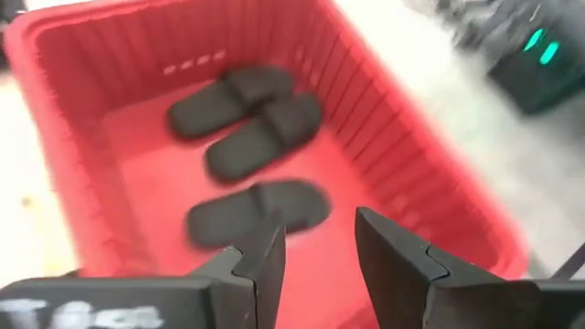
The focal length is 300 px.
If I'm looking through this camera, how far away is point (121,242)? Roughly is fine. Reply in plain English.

The depth of point (121,242) is 13 inches.

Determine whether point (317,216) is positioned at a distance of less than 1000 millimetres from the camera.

yes

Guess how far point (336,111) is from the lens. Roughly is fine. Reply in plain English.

Point (336,111) has a depth from the camera of 22 inches.

